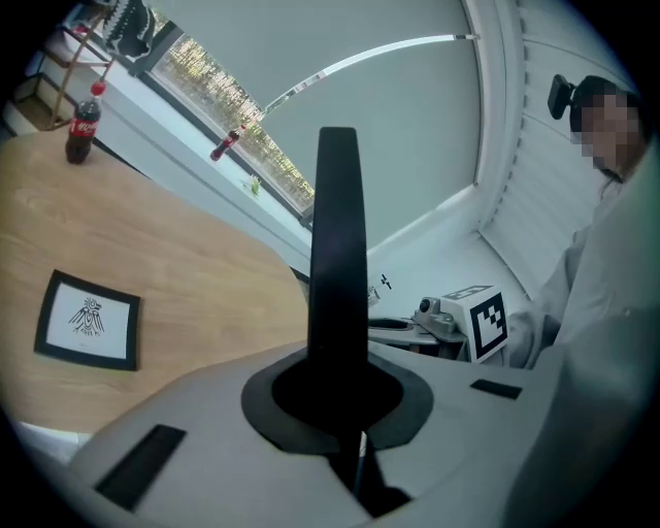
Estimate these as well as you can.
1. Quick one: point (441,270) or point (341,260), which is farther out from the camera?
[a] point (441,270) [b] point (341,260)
a
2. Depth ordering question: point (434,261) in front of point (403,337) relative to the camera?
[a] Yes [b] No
b
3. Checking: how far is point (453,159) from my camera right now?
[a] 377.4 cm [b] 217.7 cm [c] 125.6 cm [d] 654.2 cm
c
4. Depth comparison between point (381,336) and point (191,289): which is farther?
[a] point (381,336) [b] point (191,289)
b
